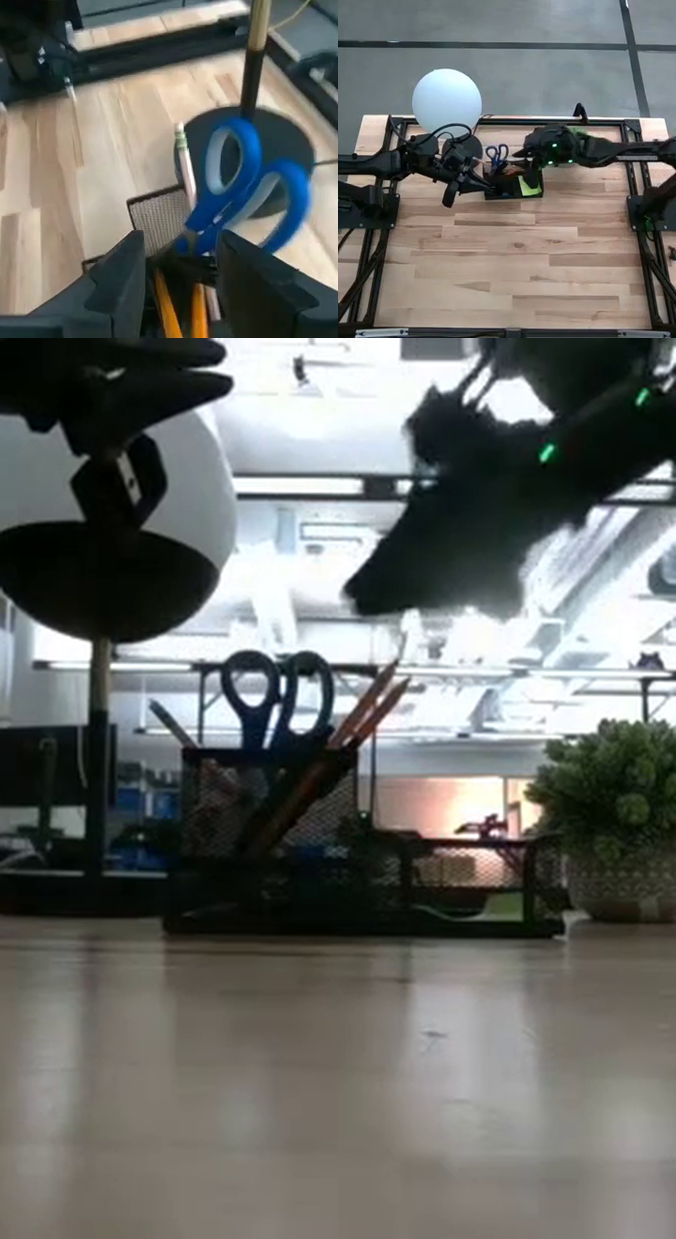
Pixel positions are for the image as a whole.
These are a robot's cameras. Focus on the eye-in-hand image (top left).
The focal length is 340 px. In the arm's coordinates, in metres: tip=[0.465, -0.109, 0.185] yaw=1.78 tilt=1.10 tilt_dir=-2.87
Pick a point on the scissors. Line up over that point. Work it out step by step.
Scissors: at (244, 195)
Where the gripper would land: (195, 330)
Error right in the image ≈ 0.033 m
Error up in the image ≈ 0.058 m
Image right, in the arm's axes = (cos(yaw), sin(yaw)) = (cos(1.78), sin(1.78)) = (-0.208, 0.978)
Image up, in the arm's axes = (-sin(yaw), cos(yaw)) = (-0.978, -0.208)
Move = error right × image right + error up × image up = 0.033 × (-0.208, 0.978) + 0.058 × (-0.978, -0.208) = (-0.064, 0.020) m
Goal = tip + move = (0.465, -0.109) + (-0.064, 0.020) = (0.401, -0.089) m
Distance to move = √((-0.064)² + 0.020²) = 0.067 m
Lined up before the move (within 0.02 m)? 0.067 ≥ 0.02, so no
